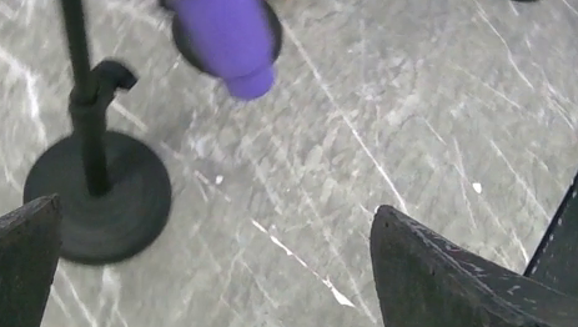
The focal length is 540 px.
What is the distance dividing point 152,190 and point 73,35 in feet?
0.670

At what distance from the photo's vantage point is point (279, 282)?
17.21 inches

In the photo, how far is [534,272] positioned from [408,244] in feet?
1.423

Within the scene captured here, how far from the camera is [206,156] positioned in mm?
468

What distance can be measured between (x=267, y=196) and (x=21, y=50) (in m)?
0.259

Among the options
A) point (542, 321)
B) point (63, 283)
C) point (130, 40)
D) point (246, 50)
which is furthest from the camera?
point (130, 40)

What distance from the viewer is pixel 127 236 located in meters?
0.410

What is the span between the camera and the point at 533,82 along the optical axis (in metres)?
0.603

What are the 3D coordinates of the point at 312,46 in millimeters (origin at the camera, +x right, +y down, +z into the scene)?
(23, -119, 550)

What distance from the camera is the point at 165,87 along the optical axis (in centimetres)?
48.6

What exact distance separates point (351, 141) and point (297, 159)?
58 mm

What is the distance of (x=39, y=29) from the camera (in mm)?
479

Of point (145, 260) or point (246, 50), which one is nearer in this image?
point (246, 50)

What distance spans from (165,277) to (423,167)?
260 mm

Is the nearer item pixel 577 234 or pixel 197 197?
pixel 197 197

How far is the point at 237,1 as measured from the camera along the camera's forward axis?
0.673 ft

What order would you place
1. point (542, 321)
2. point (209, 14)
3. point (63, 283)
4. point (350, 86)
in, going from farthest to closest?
point (350, 86) → point (63, 283) → point (209, 14) → point (542, 321)

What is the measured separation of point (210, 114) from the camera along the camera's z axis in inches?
19.17

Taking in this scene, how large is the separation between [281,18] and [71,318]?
35.0cm

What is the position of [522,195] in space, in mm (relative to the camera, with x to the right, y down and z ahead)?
(220, 30, 534)

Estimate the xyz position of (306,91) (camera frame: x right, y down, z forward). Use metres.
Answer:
(0.016, -0.070, 0.524)

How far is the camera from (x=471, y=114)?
56.3 centimetres

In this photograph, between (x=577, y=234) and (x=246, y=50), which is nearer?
(x=246, y=50)
